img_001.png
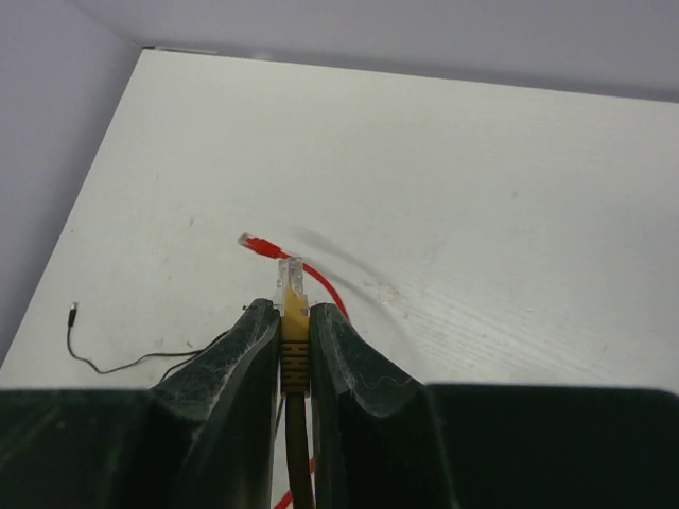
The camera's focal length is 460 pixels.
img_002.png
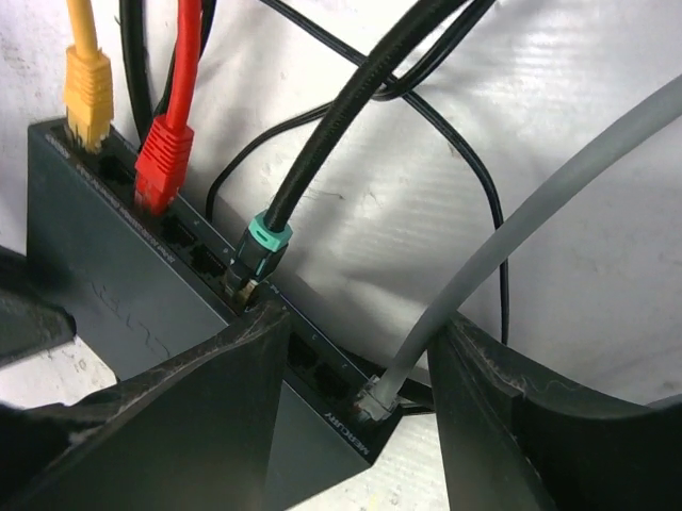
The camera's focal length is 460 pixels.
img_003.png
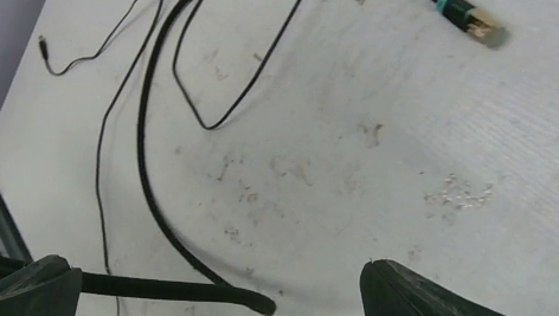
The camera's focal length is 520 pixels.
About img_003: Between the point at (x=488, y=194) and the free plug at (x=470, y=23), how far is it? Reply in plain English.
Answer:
About 10.0 centimetres apart.
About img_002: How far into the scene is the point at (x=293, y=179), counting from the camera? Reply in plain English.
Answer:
Close to 12.4 centimetres.
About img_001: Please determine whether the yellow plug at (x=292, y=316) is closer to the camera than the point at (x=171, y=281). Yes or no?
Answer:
Yes
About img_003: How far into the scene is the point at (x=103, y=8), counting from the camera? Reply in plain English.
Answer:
Depth: 57.7 centimetres.
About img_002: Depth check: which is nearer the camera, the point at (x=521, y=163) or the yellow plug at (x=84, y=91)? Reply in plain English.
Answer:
I'd say the point at (x=521, y=163).
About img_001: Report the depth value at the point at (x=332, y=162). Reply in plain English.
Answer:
Estimated at 48.3 centimetres.
